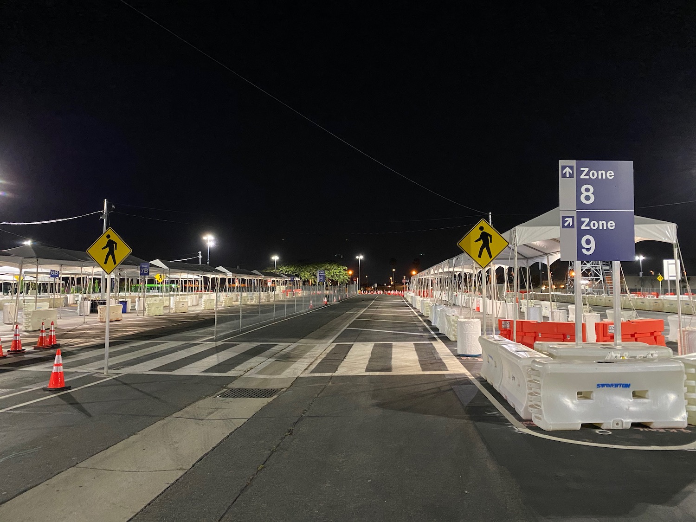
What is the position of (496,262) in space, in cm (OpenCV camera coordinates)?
(970, 12, 2936)

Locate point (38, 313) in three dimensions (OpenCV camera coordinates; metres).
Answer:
(-13.21, 2.24, 19.17)

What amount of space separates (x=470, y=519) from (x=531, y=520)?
488 mm

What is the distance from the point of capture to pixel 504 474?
4.44 metres

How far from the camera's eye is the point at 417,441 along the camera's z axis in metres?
5.46

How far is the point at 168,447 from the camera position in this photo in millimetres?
5309

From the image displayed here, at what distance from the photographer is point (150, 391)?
8336 mm

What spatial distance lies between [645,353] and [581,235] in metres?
2.37

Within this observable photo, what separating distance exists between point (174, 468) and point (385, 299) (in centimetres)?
5734

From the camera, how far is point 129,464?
4.80 meters

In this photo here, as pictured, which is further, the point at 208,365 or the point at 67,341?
the point at 67,341

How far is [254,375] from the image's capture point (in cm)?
993

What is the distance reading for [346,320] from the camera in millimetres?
25109

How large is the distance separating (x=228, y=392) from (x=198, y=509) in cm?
466

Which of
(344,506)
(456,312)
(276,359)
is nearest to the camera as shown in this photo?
(344,506)

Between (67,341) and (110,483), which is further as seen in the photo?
(67,341)

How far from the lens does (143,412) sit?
6.88m

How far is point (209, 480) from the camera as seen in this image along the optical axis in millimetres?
4359

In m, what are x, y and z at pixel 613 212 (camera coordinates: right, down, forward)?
(4.80, -0.87, 8.10)

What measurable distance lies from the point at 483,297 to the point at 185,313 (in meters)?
24.6

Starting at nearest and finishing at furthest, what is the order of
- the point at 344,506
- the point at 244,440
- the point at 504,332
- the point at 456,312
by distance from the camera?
the point at 344,506, the point at 244,440, the point at 504,332, the point at 456,312

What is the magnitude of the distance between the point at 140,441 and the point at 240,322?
1464 cm
